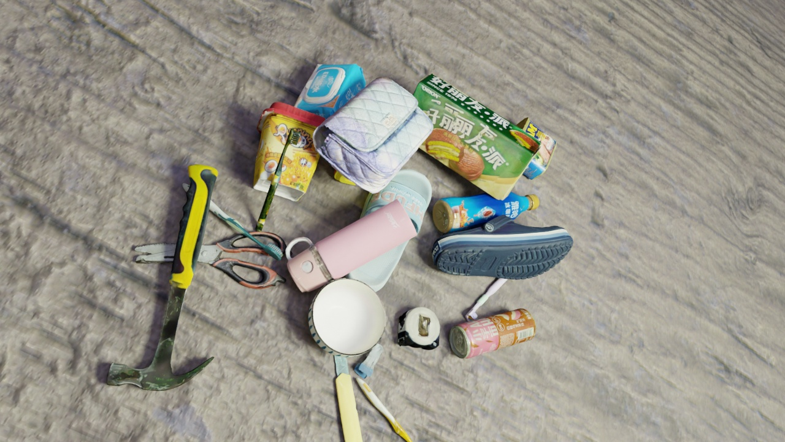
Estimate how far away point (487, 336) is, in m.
0.928
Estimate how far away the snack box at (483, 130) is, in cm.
101.0
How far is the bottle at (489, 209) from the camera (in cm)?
104.3
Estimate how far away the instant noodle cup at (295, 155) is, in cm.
90.0
